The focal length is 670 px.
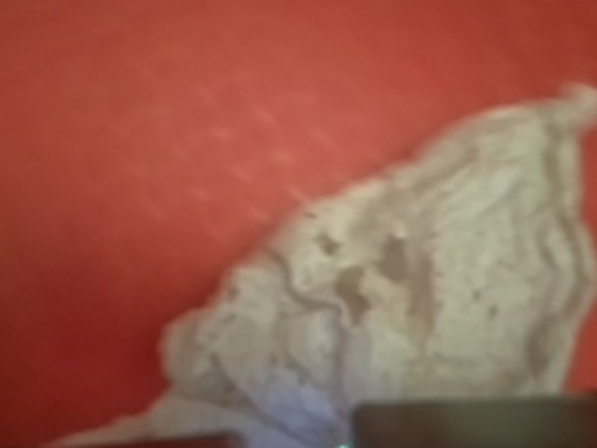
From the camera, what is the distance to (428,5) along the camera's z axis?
11.5 cm

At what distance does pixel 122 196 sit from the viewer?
108mm

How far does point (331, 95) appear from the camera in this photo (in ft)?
0.37

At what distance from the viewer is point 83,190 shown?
107mm

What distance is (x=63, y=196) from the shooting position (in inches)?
4.21

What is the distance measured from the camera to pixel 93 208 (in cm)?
10.7

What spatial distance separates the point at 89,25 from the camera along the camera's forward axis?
0.11 metres
